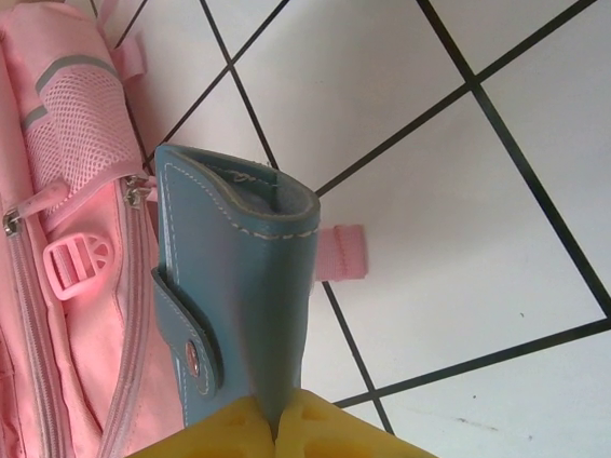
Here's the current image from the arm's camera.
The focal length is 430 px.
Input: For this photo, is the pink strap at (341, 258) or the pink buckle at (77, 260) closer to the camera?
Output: The pink strap
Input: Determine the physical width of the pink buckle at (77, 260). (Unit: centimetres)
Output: 3.9 cm
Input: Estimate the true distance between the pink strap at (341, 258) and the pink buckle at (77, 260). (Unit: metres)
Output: 0.147 m
